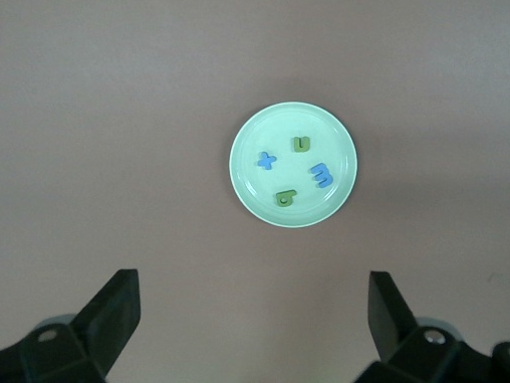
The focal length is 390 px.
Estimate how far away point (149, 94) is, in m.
0.619
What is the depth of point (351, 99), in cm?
62.2
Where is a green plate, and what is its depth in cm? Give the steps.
Position in the image: (293, 161)
Edge pixels: (229, 164), (356, 164)
Size in pixels = 356 − 229 = 127 px
Physical size ≈ 20.0 cm
Distance from the camera = focal length × physical size ÷ size in pixels = 390 × 20.0 ÷ 127 = 61.4 cm
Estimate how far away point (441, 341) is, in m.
0.102
